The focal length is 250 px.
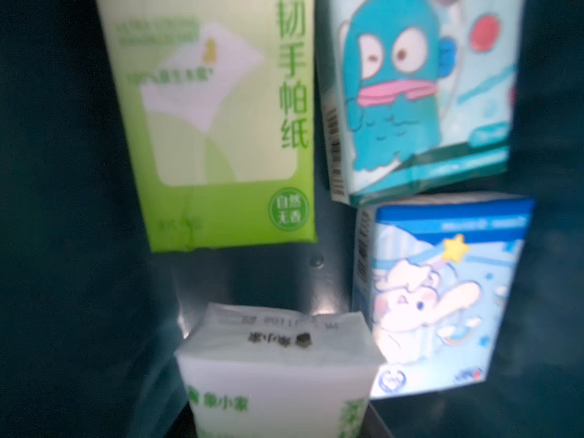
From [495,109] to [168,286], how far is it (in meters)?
0.123

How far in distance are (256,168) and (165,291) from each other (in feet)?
0.223

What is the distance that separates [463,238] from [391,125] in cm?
4.2

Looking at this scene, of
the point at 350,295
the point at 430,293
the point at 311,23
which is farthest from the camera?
the point at 350,295

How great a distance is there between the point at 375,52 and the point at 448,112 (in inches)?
1.00

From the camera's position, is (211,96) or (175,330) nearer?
(211,96)

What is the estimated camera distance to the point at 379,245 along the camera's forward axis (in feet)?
0.261

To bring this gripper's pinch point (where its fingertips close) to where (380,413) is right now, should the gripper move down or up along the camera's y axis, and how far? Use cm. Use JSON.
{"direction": "down", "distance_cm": 4.0}

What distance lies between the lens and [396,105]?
0.068 metres

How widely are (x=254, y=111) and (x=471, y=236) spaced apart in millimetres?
75

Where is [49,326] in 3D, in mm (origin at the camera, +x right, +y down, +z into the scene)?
(-62, 26, 59)

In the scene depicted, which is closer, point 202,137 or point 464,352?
point 202,137

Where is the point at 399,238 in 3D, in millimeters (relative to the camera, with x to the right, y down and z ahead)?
(34, 6, 79)

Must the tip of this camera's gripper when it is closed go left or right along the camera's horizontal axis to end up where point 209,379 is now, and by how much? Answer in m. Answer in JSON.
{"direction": "left", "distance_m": 0.017}

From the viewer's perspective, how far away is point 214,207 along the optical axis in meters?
0.069

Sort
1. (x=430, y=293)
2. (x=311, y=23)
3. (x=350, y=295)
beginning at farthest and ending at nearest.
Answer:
(x=350, y=295) → (x=430, y=293) → (x=311, y=23)

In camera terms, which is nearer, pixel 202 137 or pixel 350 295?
pixel 202 137

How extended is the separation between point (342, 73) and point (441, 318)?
0.273 feet

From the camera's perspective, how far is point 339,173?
7.9 centimetres

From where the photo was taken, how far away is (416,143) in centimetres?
7.2

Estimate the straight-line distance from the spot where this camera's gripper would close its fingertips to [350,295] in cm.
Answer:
4.0

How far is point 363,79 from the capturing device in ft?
0.217

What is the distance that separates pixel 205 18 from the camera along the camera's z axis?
0.057 meters

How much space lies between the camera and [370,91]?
67 mm

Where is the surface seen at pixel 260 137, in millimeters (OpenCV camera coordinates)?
(-8, -20, 65)

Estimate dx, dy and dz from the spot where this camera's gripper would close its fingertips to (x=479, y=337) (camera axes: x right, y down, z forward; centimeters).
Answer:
(7.4, -1.4, 0.1)

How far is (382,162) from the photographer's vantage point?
7.3cm
